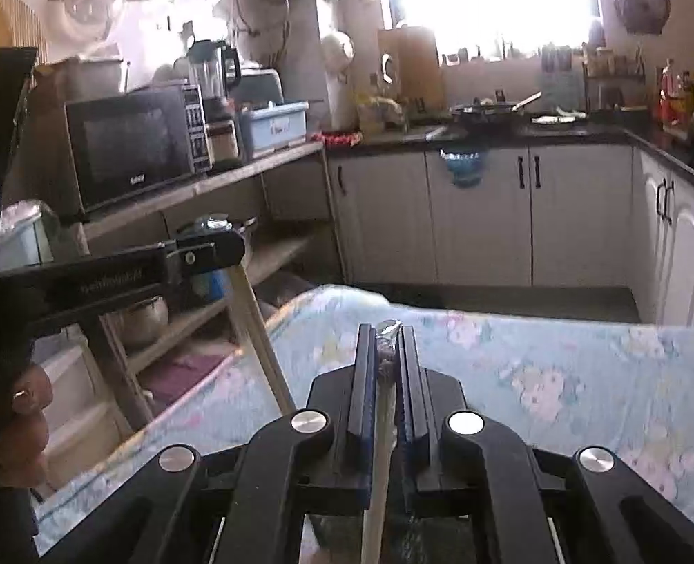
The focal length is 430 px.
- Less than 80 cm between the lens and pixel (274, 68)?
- no
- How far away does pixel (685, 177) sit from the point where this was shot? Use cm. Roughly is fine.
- about 72 cm
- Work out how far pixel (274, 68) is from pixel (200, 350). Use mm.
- about 1415 mm
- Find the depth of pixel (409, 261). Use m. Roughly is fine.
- about 1.84 m
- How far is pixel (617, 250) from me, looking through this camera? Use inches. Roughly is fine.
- about 56 in
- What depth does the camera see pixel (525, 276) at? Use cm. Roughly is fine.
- about 165 cm
